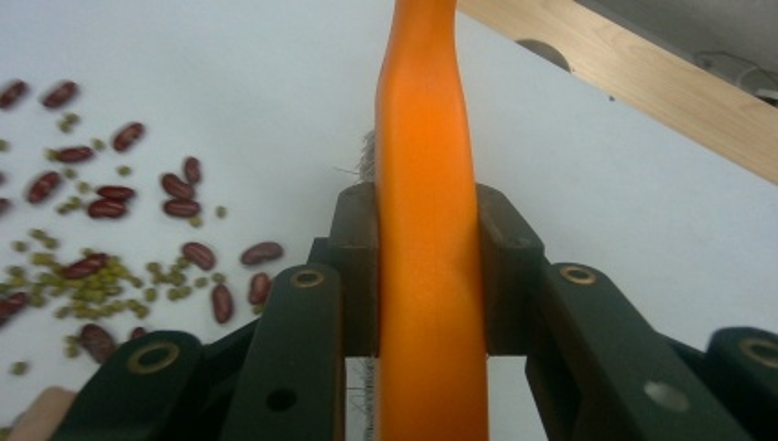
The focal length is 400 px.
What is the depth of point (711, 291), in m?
0.207
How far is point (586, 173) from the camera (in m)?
0.225
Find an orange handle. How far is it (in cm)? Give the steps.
Pixel: (430, 379)
Endpoints: (380, 220), (476, 220)
Size in the image = 476 - 380 = 96 px
Actual size ≈ 1.8 cm
Depth = focal length · actual size / size in the image = 400 · 1.8 / 96 = 7.5 cm
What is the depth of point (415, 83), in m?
0.079
